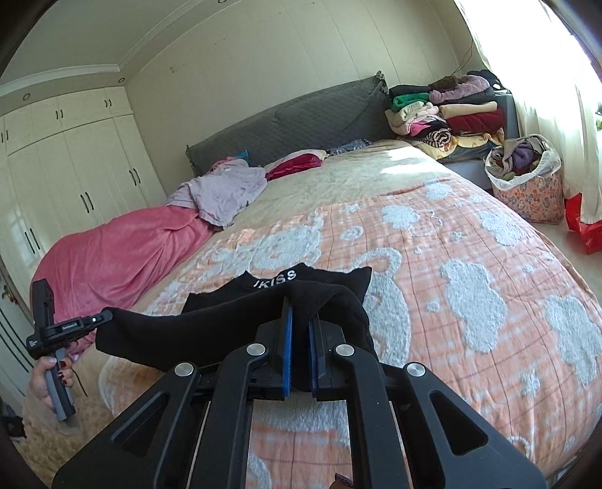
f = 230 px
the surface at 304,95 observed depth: 1.903 m
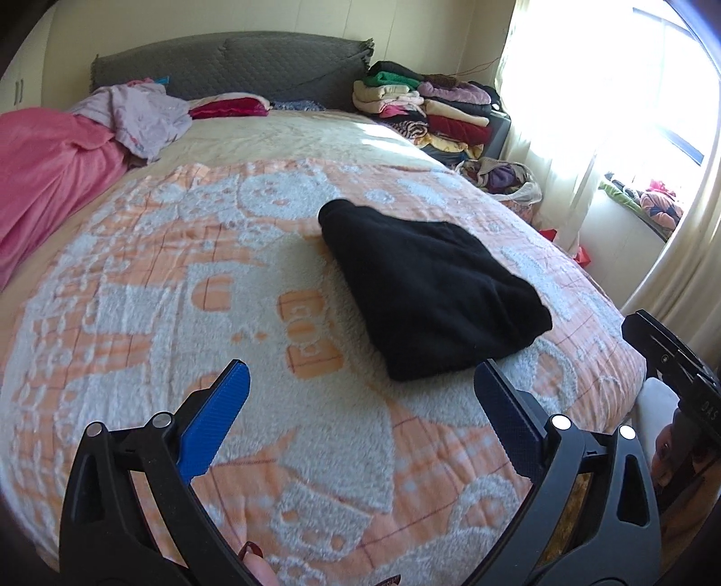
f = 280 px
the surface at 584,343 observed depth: 0.303 m
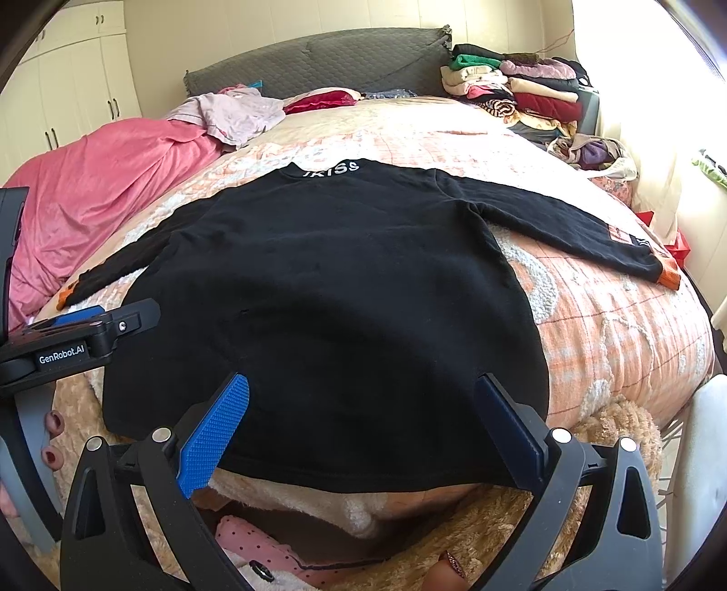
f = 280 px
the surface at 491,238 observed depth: 0.251 m
